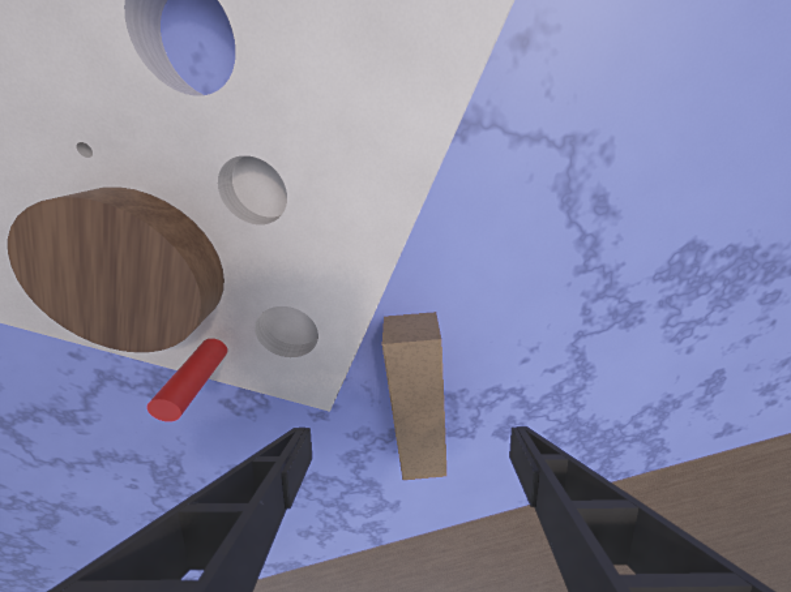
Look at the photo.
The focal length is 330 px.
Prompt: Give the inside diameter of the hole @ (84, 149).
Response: 4 millimetres

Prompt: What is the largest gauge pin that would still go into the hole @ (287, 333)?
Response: 25 millimetres

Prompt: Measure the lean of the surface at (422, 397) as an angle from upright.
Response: 90°

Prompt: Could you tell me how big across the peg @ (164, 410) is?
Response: 10 millimetres

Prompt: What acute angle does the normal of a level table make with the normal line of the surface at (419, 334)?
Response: 89°

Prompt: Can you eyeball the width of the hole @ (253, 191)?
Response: 22 millimetres

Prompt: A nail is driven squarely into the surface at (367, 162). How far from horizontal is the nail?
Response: 90°

